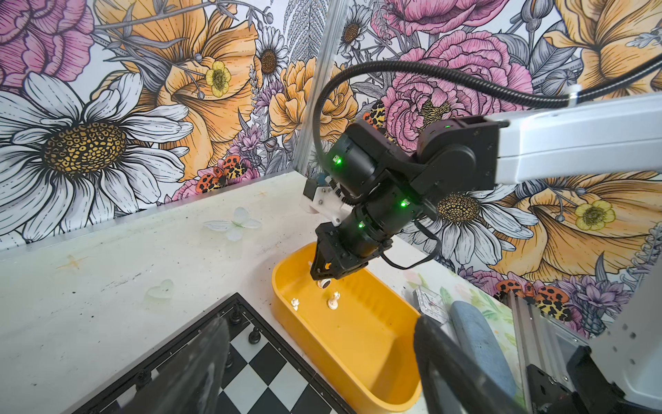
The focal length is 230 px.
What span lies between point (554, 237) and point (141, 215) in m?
0.914

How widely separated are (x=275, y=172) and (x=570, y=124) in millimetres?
725

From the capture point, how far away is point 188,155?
522mm

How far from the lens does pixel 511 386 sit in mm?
361

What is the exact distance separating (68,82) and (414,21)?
693mm

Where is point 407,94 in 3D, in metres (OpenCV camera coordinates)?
(0.232, -0.266, 0.632)

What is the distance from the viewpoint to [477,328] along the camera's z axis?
427mm

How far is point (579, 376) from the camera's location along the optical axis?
299 millimetres

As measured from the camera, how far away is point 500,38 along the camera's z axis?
1.657ft

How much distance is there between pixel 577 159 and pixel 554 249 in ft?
1.583

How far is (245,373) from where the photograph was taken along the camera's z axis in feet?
0.931

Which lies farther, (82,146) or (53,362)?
(82,146)

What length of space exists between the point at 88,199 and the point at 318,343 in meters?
0.457

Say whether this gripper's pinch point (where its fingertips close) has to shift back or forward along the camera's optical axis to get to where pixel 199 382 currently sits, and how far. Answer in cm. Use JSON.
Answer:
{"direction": "back", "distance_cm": 1.8}

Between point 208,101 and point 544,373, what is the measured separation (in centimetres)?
81.8

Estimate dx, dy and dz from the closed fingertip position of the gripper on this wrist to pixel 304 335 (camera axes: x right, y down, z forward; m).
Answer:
(-0.024, 0.121, 0.221)

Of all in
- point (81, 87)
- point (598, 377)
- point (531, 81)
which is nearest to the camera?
point (598, 377)

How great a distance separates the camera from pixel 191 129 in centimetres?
50.1

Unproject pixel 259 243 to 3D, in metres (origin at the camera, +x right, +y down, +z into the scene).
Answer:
(-0.134, 0.088, 0.496)

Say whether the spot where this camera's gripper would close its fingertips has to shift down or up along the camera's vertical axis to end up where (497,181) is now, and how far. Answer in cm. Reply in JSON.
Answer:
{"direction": "up", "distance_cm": 6.7}

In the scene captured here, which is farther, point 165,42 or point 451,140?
point 165,42

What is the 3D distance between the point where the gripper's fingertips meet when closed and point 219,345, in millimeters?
39

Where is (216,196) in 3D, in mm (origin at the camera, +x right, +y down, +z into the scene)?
(-265, -7, 580)

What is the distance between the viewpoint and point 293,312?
12.45 inches

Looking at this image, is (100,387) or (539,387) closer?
(100,387)

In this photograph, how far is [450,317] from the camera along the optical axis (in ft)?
1.566

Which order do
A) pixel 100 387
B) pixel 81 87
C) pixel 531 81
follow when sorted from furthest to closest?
pixel 531 81
pixel 81 87
pixel 100 387
